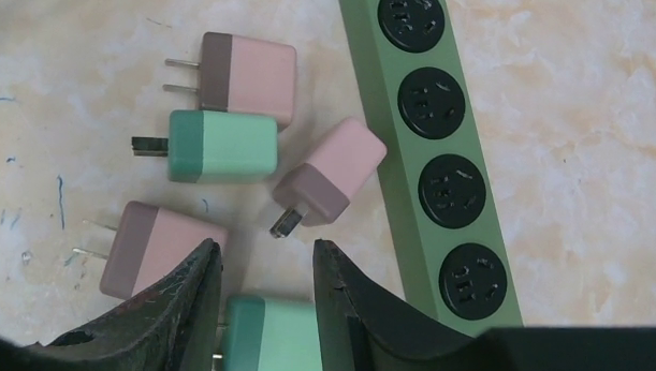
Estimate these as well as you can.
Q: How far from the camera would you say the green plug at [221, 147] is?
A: Approximately 18.8 centimeters
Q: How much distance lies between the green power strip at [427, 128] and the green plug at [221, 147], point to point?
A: Approximately 10.4 centimeters
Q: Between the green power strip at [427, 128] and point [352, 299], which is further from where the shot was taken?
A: The green power strip at [427, 128]
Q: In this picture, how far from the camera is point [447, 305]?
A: Approximately 22.7 centimeters
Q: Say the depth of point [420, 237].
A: Approximately 22.9 centimeters
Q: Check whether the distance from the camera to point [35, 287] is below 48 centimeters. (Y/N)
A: Y
